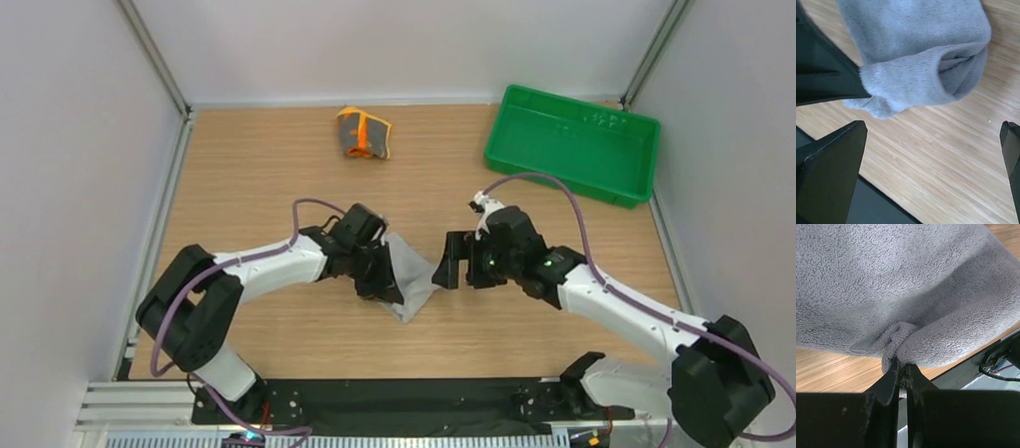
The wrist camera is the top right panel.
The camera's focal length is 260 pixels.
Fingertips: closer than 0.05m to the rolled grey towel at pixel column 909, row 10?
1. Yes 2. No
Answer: 2. No
